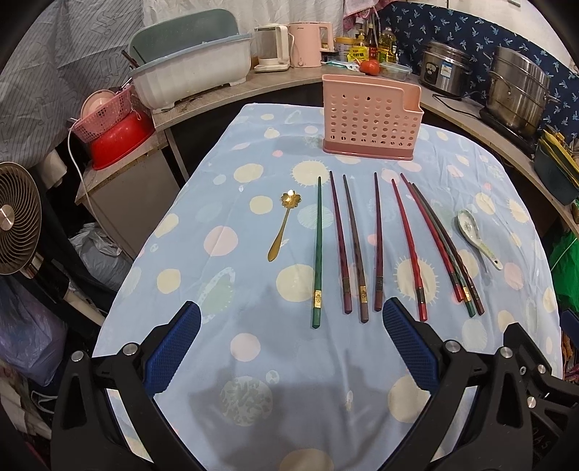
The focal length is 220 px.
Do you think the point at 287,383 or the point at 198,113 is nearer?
the point at 287,383

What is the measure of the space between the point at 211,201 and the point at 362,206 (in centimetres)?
23.0

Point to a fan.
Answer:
(15, 225)

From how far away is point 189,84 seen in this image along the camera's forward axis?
0.516 metres

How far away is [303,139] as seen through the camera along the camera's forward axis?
43.8 centimetres

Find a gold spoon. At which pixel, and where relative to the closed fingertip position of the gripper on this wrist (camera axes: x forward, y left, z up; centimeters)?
(282, 225), offset (16.8, 0.9, 4.8)

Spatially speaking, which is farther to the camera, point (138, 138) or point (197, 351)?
point (138, 138)

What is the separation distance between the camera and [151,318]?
213mm

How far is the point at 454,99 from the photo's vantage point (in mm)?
681

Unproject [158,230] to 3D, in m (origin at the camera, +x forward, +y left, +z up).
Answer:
(0.302, 0.203, 0.007)

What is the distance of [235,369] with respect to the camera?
18.4cm

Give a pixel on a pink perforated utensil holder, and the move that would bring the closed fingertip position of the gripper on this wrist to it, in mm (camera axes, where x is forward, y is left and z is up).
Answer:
(371,118), offset (203, -142, 239)

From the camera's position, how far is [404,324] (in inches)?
3.32

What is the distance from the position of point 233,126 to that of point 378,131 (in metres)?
0.338

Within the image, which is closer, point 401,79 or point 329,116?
point 329,116

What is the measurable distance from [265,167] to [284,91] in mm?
432

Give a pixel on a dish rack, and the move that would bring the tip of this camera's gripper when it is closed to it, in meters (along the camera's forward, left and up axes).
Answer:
(192, 80), offset (0.380, 0.297, 0.506)

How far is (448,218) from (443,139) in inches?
11.17

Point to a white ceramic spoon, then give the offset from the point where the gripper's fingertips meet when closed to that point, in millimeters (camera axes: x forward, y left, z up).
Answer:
[476, 236], offset (124, -287, 34)

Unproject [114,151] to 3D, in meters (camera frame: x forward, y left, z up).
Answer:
(0.525, 0.576, 0.273)

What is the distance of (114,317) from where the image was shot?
212 mm

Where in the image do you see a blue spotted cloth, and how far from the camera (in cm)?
[224,355], 19.3 cm

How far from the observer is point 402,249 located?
0.859 ft
